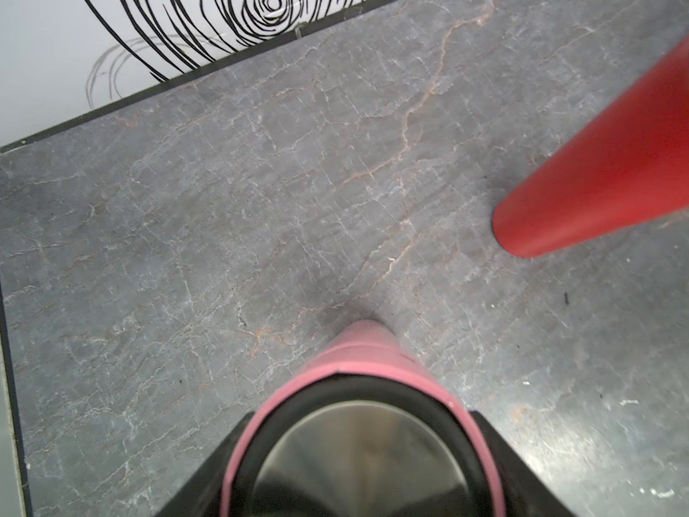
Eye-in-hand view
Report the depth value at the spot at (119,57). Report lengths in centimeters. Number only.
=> 34.0
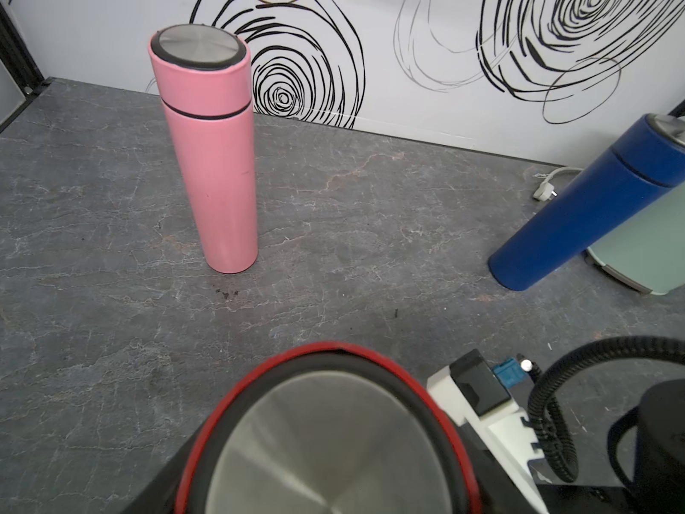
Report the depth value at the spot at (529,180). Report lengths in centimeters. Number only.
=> 60.0
